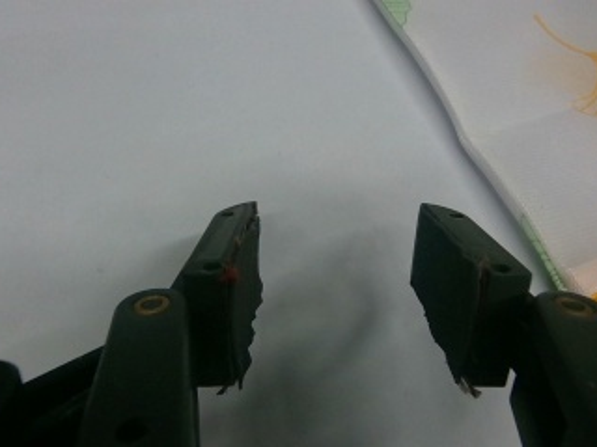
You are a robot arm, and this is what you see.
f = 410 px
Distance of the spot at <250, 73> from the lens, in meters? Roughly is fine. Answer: 0.16 m
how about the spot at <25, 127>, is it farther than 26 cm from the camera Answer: no
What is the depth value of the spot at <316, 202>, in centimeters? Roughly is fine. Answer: 14 cm
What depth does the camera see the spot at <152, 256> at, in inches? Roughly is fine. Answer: 5 in
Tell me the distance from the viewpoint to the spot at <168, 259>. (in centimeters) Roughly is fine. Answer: 12 cm
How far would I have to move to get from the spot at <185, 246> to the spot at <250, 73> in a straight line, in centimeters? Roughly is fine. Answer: 8 cm
